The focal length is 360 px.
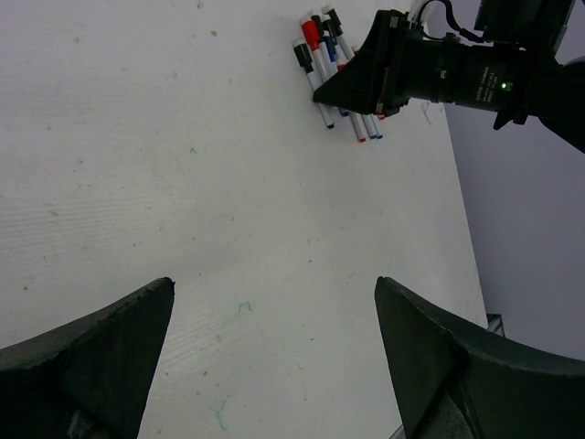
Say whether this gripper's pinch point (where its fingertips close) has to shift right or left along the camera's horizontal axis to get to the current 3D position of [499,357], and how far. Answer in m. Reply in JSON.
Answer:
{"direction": "right", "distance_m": 0.048}

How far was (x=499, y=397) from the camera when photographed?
61mm

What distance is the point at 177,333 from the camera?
0.28 metres

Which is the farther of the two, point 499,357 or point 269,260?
point 269,260

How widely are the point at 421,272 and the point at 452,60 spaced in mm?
332

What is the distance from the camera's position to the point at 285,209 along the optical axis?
14.92 inches

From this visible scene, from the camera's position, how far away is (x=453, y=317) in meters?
0.10

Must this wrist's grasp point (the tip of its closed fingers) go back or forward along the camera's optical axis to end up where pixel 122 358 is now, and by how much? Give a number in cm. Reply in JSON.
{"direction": "back", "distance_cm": 4.5}

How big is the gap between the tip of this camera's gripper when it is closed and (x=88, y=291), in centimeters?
16.6

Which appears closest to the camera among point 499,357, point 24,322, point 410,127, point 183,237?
point 499,357

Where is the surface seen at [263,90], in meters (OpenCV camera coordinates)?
(-0.037, -0.141, 0.379)

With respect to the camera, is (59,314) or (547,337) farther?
(547,337)

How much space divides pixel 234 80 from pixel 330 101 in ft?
0.38

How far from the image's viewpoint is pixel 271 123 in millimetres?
380

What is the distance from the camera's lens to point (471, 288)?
2.264ft

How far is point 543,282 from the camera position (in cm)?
68.7

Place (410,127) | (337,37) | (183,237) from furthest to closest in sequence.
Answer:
(410,127) > (337,37) > (183,237)

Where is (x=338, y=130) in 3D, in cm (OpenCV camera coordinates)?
(5.2, -11.9, 46.2)

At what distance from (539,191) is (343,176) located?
451 mm

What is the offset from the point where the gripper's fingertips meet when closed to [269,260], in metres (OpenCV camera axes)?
(-0.021, 0.013, 0.206)

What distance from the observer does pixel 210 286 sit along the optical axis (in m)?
0.31

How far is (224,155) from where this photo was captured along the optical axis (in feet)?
1.10

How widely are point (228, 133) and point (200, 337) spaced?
18.7 centimetres

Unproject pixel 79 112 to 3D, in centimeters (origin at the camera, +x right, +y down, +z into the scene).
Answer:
(-15.7, -7.9, 25.2)

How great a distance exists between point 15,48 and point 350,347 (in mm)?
406

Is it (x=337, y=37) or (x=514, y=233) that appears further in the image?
(x=514, y=233)

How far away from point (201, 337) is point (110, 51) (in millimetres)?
238
